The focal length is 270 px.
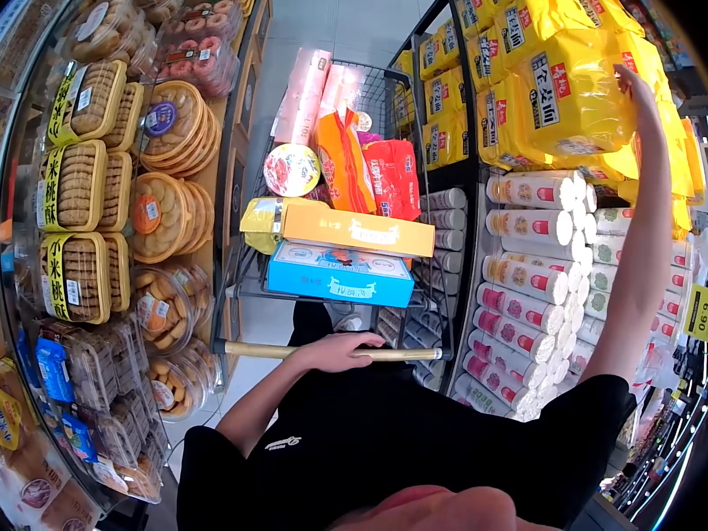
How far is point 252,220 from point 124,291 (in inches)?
12.51

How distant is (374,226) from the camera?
485mm

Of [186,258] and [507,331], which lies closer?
[507,331]

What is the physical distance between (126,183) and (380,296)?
1.811ft

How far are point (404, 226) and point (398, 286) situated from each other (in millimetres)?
113

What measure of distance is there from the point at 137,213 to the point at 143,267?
142 mm

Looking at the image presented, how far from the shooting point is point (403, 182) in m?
0.578

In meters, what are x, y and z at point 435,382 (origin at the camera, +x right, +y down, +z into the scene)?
(0.282, 0.391, 0.828)

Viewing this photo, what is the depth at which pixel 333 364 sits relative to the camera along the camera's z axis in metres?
0.431

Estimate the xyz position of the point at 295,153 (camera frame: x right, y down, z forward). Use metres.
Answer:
(-0.132, -0.262, 0.586)

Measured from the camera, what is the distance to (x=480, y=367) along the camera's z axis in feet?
2.040

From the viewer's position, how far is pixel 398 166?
0.554 meters

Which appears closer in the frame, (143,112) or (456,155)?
(143,112)

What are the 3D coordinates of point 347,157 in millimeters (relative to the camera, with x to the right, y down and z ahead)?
(-10, -212, 506)

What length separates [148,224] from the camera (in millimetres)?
520

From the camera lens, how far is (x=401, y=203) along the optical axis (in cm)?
58.6

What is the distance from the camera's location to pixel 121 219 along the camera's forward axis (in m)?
0.372

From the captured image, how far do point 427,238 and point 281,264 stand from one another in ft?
0.895

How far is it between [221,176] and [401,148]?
0.596 meters

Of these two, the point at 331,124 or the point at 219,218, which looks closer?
the point at 331,124

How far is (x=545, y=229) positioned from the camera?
0.447 meters
